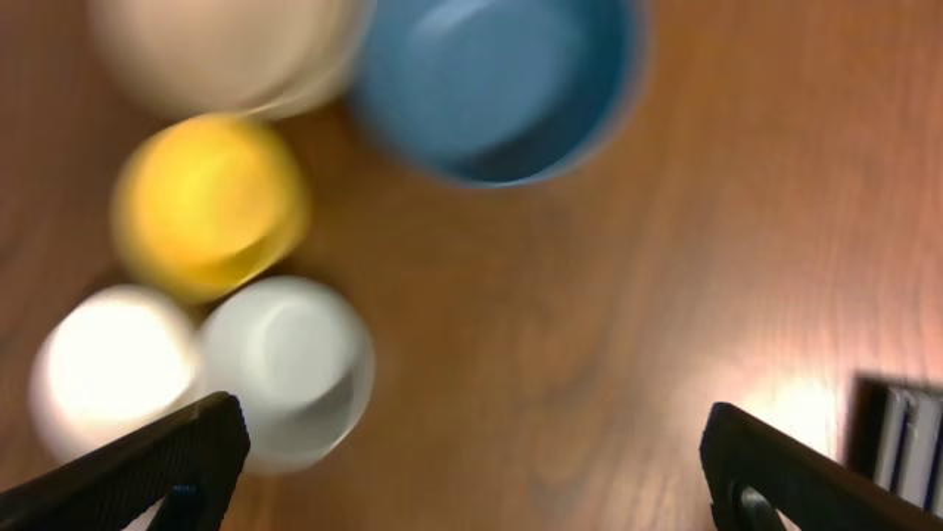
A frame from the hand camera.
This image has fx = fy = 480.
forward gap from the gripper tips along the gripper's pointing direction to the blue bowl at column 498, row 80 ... 0.291 m
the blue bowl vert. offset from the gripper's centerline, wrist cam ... 0.049 m up
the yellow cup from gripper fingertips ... 0.343 m
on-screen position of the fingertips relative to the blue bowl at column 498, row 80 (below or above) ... below
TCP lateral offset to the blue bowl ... 0.020 m to the right
